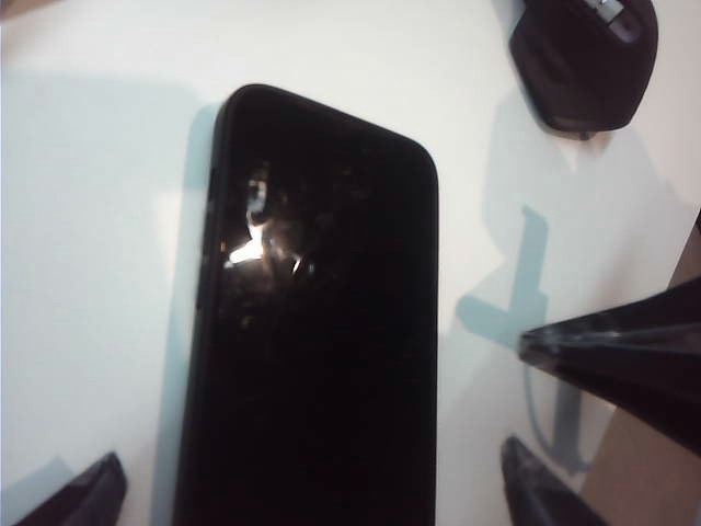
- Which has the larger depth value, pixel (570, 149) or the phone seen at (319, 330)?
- Pixel (570, 149)
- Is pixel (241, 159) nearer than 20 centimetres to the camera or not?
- Yes
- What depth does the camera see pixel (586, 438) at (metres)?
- 0.237 metres
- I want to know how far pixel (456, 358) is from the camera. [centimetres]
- 19.1 centimetres
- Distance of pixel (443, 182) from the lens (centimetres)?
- 20.1 centimetres
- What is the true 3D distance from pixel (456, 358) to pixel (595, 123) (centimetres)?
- 15.1 centimetres
